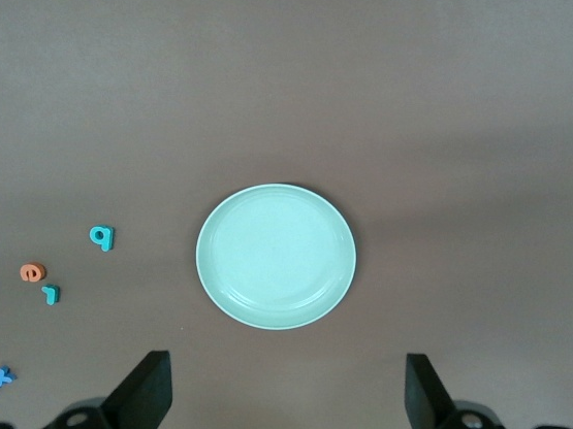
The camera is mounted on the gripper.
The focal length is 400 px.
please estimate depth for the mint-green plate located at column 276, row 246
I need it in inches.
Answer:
20.3 inches.
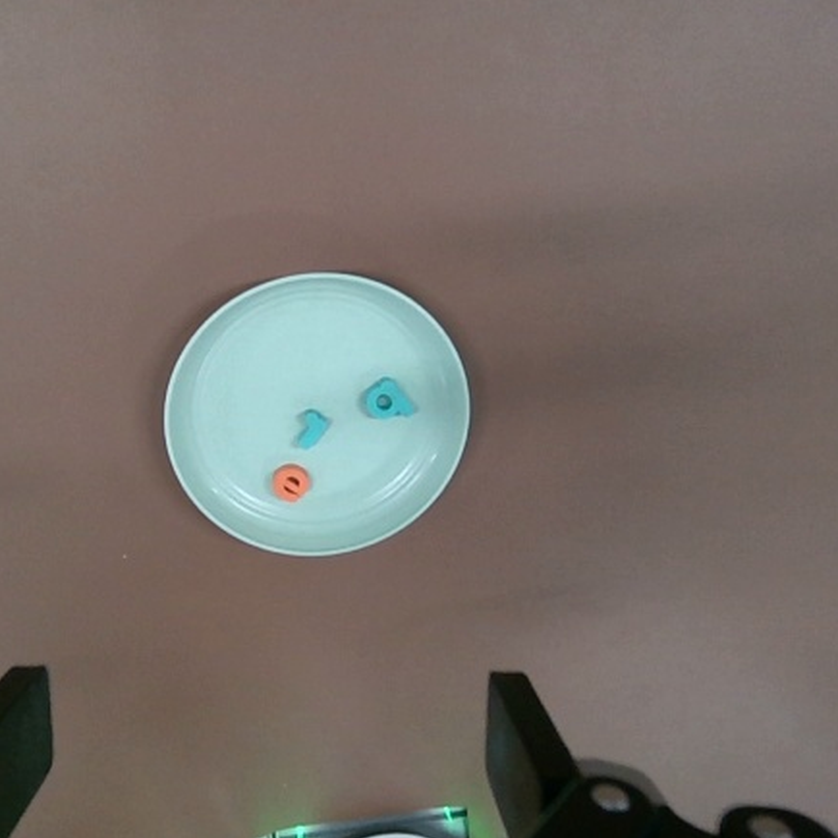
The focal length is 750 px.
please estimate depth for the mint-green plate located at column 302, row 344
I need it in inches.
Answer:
19.1 inches.
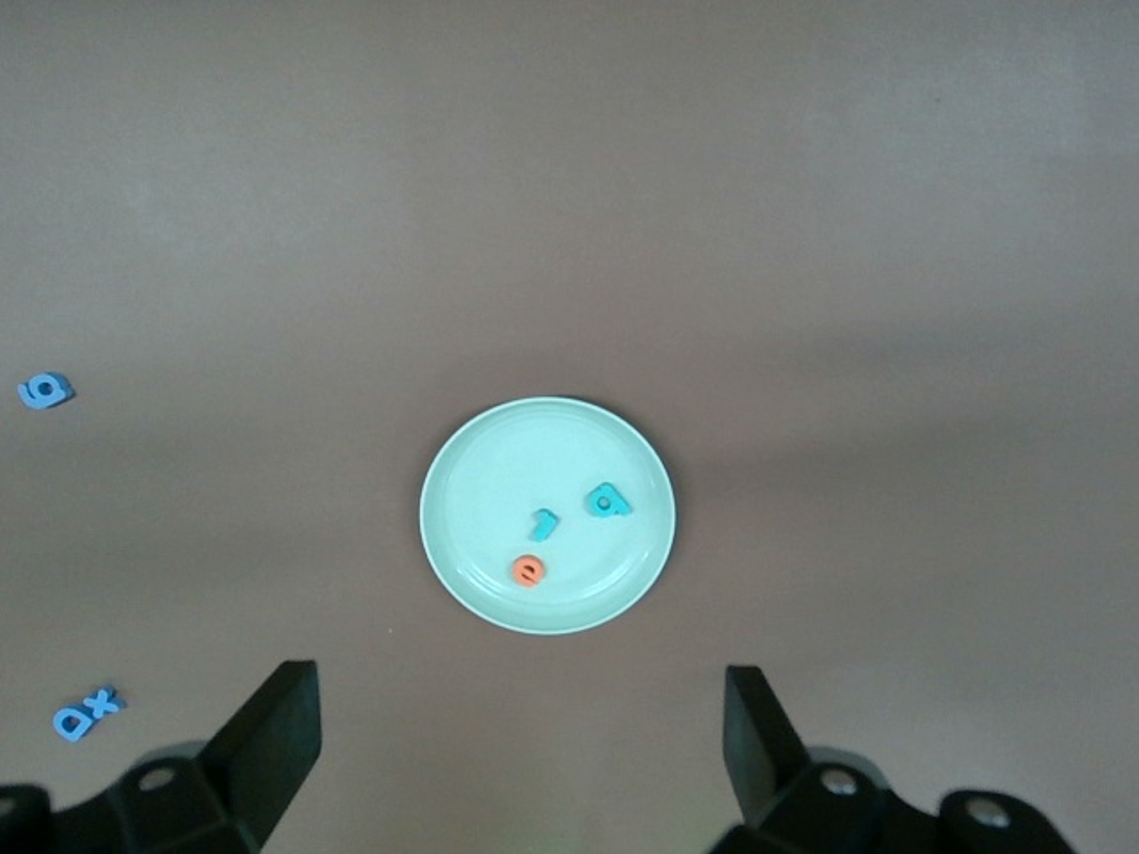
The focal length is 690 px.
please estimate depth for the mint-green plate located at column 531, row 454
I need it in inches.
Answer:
21.4 inches.
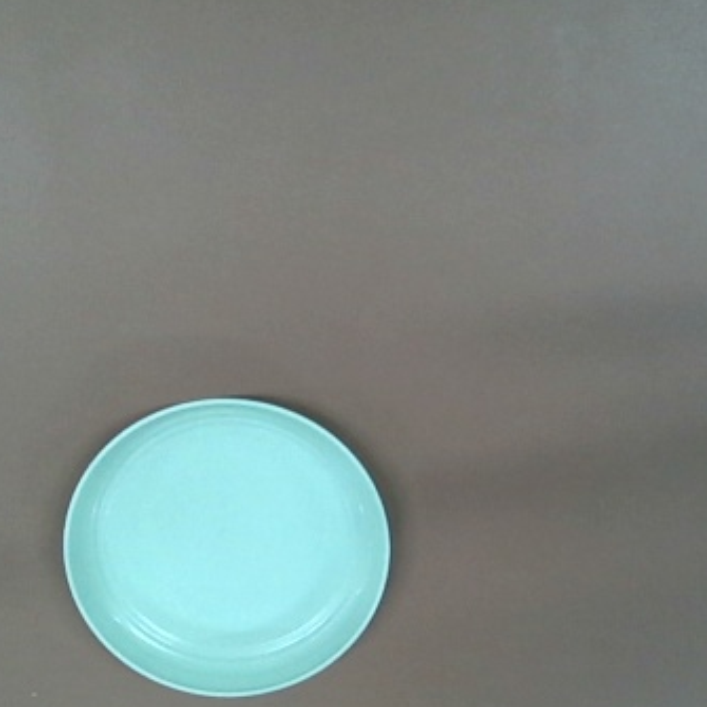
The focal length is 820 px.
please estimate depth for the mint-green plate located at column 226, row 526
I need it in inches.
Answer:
20.4 inches.
